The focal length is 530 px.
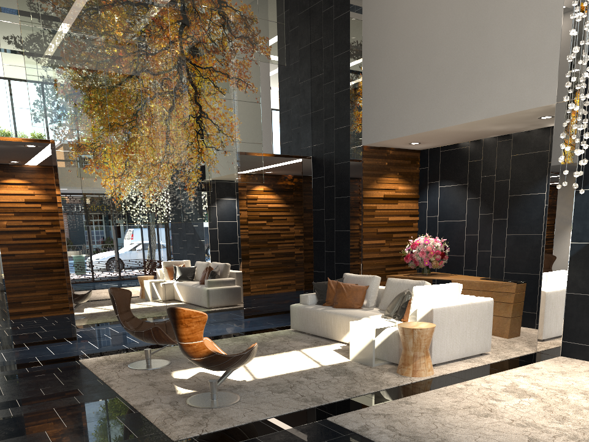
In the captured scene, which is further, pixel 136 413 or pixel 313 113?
pixel 313 113

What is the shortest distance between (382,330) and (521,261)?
10.4 feet

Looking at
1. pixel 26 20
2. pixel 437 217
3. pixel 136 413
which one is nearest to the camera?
pixel 136 413

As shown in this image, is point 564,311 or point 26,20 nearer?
point 564,311

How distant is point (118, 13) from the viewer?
289 inches

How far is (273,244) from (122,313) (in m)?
7.08

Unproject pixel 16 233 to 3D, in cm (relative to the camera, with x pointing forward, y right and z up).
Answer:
(990, -513, -24)

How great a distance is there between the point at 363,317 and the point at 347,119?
3858 millimetres

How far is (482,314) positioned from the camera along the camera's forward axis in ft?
19.8

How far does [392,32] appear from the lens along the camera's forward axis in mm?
8430

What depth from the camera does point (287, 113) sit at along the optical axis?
32.1 ft

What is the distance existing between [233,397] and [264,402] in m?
0.31

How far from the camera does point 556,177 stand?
6207 millimetres

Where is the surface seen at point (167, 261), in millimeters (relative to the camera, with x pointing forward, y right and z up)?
(8451, -2014, -635)

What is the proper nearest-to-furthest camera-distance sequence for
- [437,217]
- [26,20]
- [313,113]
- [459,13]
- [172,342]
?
[172,342] → [26,20] → [459,13] → [437,217] → [313,113]

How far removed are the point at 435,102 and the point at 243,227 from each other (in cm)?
598

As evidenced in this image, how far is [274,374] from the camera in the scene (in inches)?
215

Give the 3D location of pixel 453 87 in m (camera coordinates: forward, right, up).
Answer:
(7.46, 2.06, 1.67)

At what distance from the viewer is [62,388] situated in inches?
201

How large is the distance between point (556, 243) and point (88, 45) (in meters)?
6.05

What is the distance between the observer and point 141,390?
4.97 meters

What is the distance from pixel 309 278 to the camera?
33.3 ft

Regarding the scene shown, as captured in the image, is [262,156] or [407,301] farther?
[262,156]
